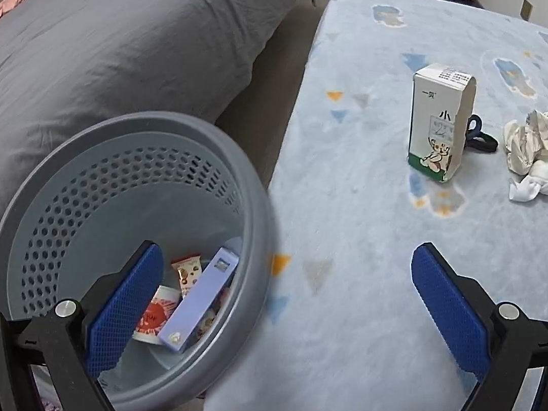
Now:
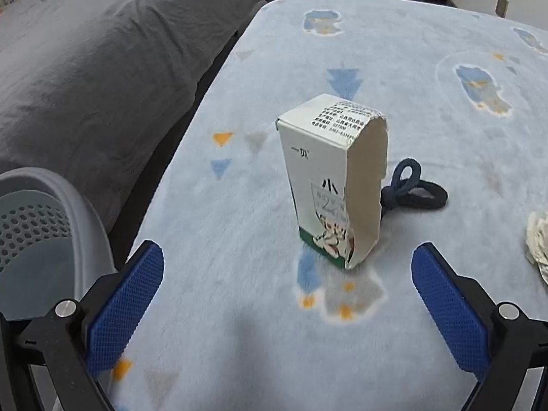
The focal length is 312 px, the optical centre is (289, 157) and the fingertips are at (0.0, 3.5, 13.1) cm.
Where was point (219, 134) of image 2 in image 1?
[331, 92]
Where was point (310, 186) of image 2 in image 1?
[429, 118]
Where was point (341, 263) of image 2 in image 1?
[440, 176]
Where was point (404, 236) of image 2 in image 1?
[473, 166]
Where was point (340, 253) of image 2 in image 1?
[441, 167]
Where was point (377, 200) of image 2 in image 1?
[464, 134]
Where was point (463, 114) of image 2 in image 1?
[502, 94]
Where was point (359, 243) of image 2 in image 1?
[452, 162]
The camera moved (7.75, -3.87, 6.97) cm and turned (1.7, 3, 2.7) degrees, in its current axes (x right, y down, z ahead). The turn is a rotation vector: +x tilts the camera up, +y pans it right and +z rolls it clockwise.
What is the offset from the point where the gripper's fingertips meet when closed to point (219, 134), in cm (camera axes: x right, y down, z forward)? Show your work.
Same point in image 1: (331, 92)
Lens distortion: small
Corrected for the turn = (331, 92) rotated by (-1.7, -3, -2.7) degrees = (311, 100)
Parallax in x = 311 - 219 = 92 px
Pixels from centre = 311 - 289 = 22 px
Depth = (focal length · move right - pixels from centre · move ahead) / parallax = (312 · 7.75 - 22 · 6.97) / 92 = (2418 - 153.34) / 92 = 2264.66 / 92 = 24.6 cm
Right of the camera = (x - centre x) · depth / focal length = (219 - 289) · 24.6 / 312 = -5.5 cm
Down from the camera = (y - centre y) · depth / focal length = (134 - 157) · 24.6 / 312 = -1.8 cm
Offset = (right, down, depth) - fingertips = (-5.5, -1.8, 24.6) - (0.0, 3.5, 13.1) = (-5.5, -5.3, 11.5) cm
Between the fingers? no
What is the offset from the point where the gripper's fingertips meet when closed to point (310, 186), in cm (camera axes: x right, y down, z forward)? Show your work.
Same point in image 1: (429, 118)
Lens distortion: too large to triangulate
Depth by eye ≈ 13.7 cm
Right of the camera = (x - centre x) · depth / focal length = (310 - 289) · 13.7 / 312 = 0.9 cm
Down from the camera = (y - centre y) · depth / focal length = (186 - 157) · 13.7 / 312 = 1.3 cm
Offset = (right, down, depth) - fingertips = (0.9, 1.3, 13.7) - (0.0, 3.5, 13.1) = (0.9, -2.2, 0.6) cm
Between the fingers? no
